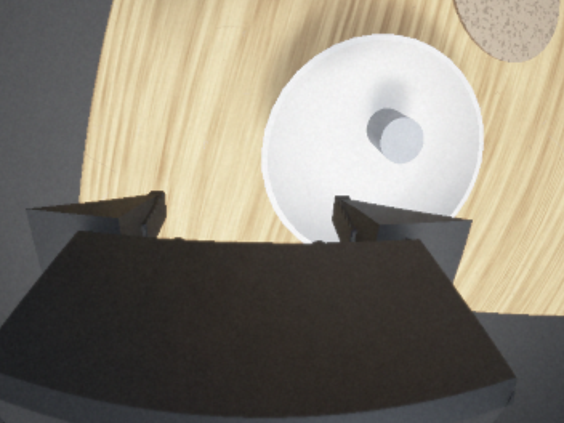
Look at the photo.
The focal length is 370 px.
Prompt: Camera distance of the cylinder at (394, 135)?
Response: 185 mm

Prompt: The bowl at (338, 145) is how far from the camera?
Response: 215 mm

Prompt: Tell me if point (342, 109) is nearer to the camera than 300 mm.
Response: yes

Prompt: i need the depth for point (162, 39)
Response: 185 mm

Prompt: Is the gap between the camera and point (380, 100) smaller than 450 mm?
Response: yes

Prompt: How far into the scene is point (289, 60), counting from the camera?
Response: 195 mm

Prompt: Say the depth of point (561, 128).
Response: 224 mm

